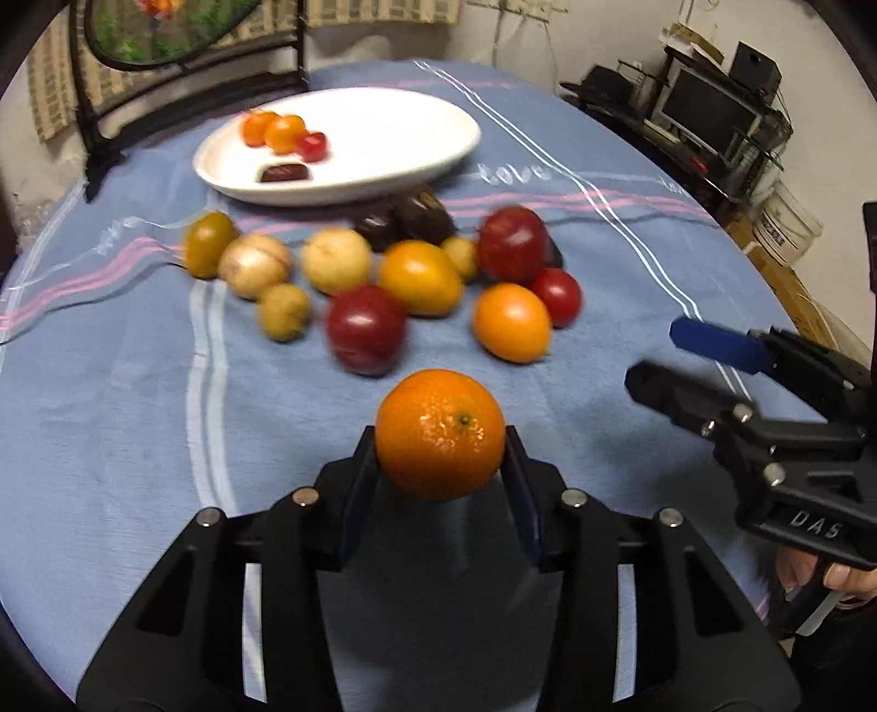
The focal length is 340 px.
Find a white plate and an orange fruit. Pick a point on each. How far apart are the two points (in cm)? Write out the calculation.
White plate: at (391, 139), depth ~ 27.6 cm
Orange fruit: at (439, 426), depth ~ 9.6 cm
Offset in the image plane ~ 22.6 cm
Depth offset = 27.6 - 9.6 = 18.0 cm
Straight-line distance = sqrt(offset in the image plane**2 + depth offset**2) = sqrt(22.6**2 + 18.0**2) = 28.9 cm
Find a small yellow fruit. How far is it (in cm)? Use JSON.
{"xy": [284, 305], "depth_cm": 14.5}
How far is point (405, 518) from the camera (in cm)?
11.8
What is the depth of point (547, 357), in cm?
16.7
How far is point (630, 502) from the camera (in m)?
0.127
